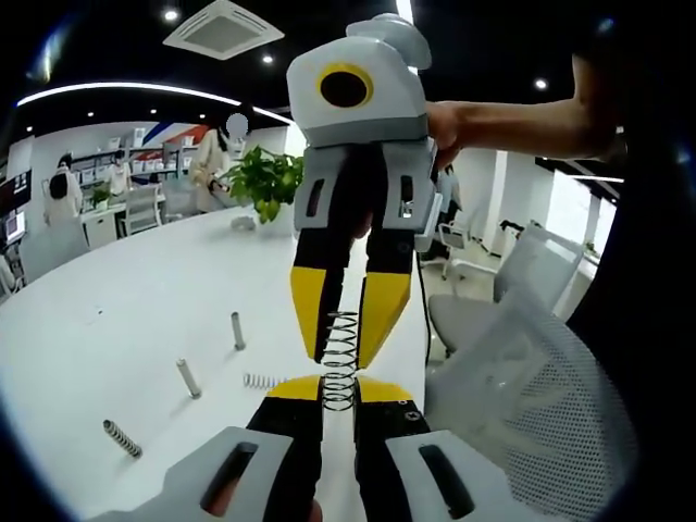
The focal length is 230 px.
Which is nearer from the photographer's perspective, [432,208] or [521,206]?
[432,208]

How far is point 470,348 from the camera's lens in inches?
9.20

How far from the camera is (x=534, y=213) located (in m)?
3.279

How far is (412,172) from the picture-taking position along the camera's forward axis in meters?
0.112

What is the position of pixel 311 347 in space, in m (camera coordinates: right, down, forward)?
(-0.015, 0.037, 0.108)

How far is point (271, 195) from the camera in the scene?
0.719 m

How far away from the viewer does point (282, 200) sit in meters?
0.747

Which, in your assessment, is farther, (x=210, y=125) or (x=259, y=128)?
(x=259, y=128)

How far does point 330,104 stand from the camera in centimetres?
9.7

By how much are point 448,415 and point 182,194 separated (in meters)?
2.939

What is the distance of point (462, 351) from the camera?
0.798ft

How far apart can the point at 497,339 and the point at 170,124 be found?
6501mm

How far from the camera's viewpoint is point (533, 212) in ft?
10.774

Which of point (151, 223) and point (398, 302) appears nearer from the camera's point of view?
point (398, 302)

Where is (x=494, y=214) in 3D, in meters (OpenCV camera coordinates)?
(3.077, -1.139, 3.801)

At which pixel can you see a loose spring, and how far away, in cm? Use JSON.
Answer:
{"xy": [261, 382], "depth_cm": 24.6}

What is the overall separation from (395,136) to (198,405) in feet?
1.019

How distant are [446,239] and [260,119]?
559.3 centimetres
